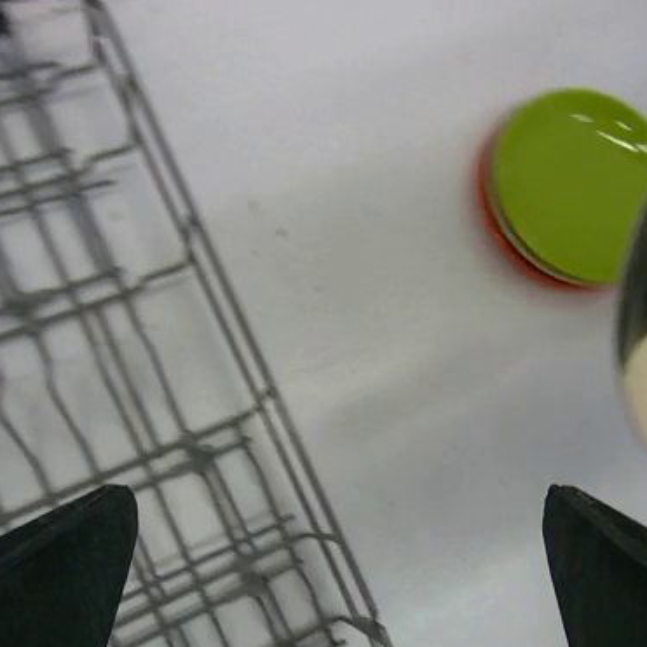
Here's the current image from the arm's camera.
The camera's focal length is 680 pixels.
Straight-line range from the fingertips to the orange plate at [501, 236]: 38.3 centimeters.
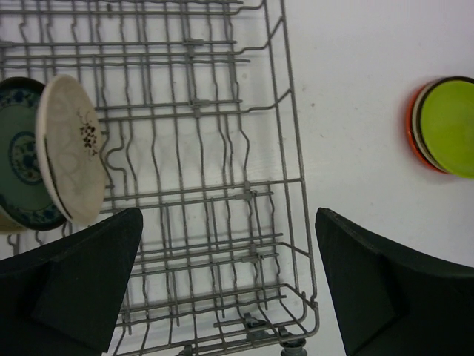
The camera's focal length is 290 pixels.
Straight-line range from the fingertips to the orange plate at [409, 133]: 39.5 centimeters.
